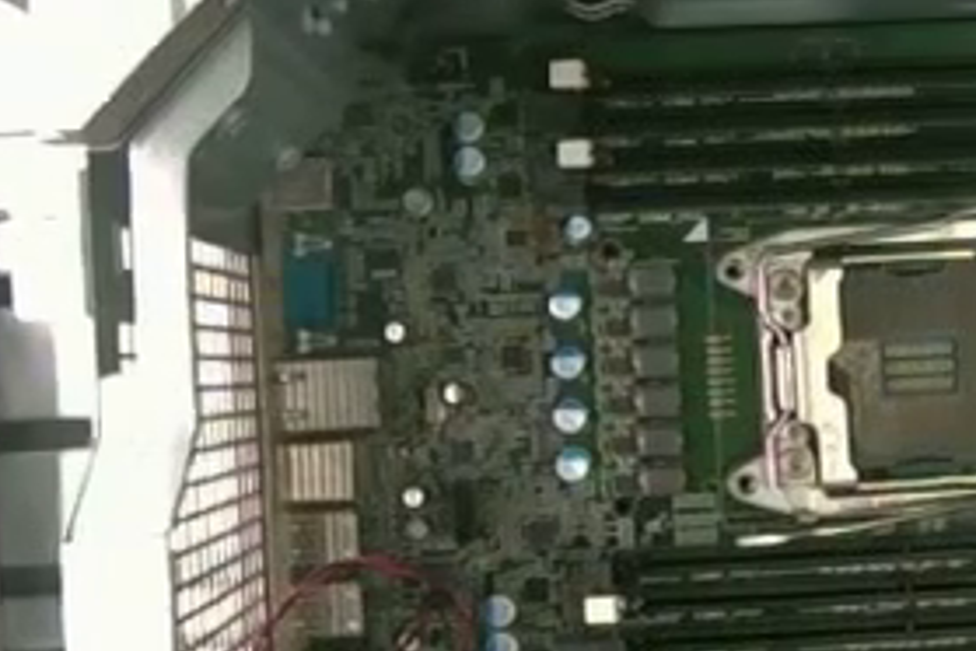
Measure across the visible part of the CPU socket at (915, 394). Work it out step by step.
Real span ≈ 7.2 cm
Edge pixels: (908, 229), (921, 505)
Apparent span = √((921 − 908)² + (505 − 229)²) = 276 px
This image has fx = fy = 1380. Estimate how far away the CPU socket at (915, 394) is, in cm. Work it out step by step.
Distance = focal length × real span / apparent span = 1380 × 7.2 / 276 = 36.0 cm
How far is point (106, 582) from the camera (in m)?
0.21
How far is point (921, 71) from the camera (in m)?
0.36
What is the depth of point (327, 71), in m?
0.29
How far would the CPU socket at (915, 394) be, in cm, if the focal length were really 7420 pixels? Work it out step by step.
Distance = focal length × real span / apparent span = 7420 × 7.2 / 276 = 193.6 cm
